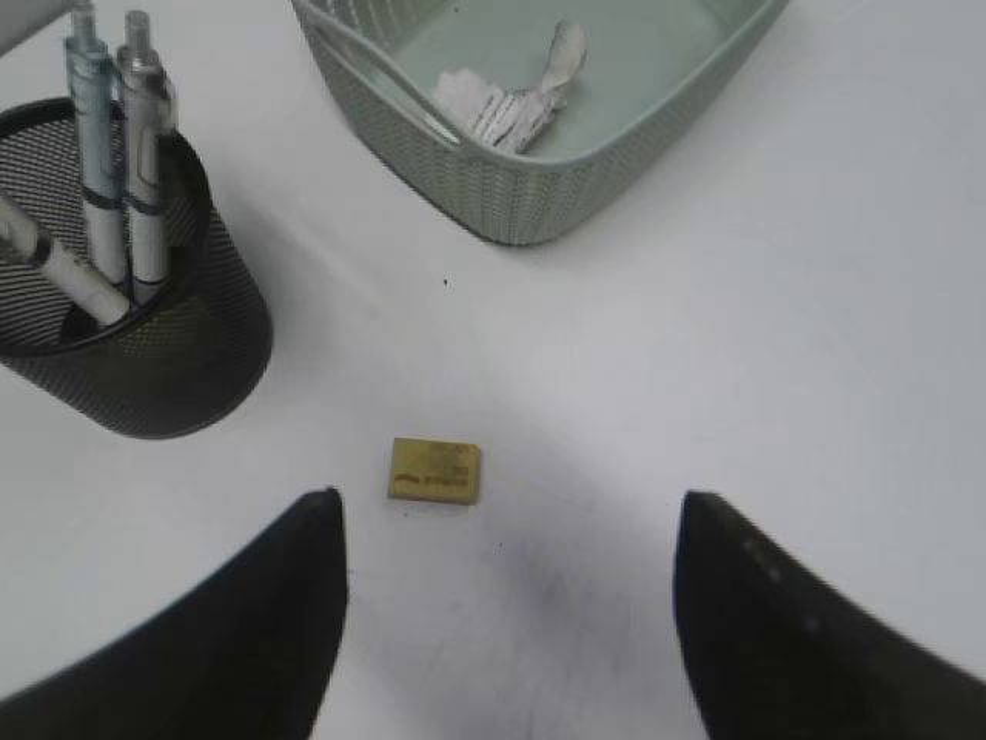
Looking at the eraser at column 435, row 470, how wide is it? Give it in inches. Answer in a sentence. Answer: The eraser at column 435, row 470 has a width of 0.9 in.
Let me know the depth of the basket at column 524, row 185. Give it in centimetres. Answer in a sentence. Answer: From the lens, the basket at column 524, row 185 is about 25.5 cm away.
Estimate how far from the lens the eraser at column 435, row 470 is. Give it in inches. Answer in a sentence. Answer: From where the picture was taken, the eraser at column 435, row 470 is about 11.2 in away.
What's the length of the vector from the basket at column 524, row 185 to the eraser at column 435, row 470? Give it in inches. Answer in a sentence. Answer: The real-world distance between the basket at column 524, row 185 and the eraser at column 435, row 470 is approximately 4.3 in.
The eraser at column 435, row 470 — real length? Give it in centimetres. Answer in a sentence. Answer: End to end, the eraser at column 435, row 470 spans about 3.3 cm.
